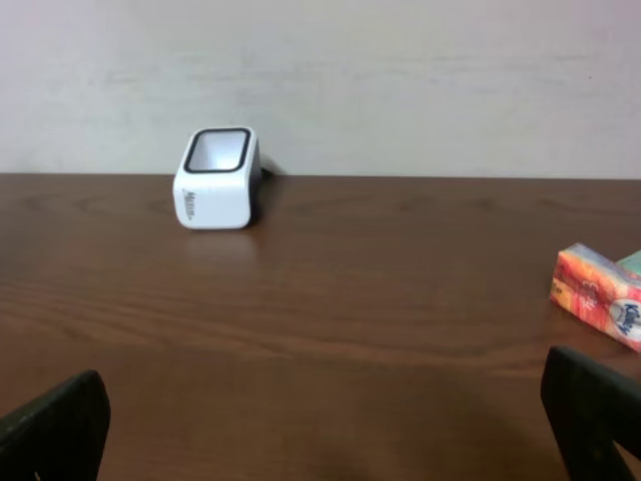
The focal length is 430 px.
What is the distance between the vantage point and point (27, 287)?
16.59 inches

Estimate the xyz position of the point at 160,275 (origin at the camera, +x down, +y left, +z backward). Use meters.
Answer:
(0.035, 0.160, -0.430)

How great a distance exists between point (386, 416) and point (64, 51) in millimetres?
613

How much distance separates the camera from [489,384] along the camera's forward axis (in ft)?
0.985

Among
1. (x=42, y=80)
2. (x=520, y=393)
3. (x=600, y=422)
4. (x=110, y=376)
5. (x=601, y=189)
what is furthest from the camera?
(x=42, y=80)

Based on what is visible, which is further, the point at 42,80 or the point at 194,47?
the point at 42,80

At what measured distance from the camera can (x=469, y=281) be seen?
1.316ft

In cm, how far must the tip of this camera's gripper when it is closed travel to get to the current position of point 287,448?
19.5

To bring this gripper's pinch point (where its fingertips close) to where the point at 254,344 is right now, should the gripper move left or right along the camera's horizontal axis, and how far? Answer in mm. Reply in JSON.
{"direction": "left", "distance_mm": 50}

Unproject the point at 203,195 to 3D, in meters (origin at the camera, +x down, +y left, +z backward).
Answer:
(-0.048, 0.126, -0.466)

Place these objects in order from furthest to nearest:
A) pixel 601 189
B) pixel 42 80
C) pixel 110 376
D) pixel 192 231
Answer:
pixel 42 80 > pixel 601 189 > pixel 192 231 > pixel 110 376

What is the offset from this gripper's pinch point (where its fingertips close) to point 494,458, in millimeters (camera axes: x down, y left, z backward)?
(93, -104, -159)

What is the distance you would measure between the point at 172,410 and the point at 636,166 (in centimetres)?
61.2

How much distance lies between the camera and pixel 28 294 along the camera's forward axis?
1.346 ft

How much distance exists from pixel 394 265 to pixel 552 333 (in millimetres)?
147

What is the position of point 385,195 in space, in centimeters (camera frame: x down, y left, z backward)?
(-5.8, -8.3, -56.1)

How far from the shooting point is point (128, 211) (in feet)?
1.817

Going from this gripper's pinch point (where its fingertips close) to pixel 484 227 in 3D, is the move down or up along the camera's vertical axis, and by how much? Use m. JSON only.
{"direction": "up", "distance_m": 0.049}

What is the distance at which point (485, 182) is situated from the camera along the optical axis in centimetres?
58.3

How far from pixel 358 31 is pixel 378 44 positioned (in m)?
0.029

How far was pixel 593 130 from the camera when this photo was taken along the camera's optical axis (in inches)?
21.51

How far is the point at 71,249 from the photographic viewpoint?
481mm

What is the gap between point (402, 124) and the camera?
1.881 ft

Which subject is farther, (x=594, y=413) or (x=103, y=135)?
(x=103, y=135)

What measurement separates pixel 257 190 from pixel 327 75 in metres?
0.172

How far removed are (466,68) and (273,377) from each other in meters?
0.432

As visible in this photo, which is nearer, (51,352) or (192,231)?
(51,352)
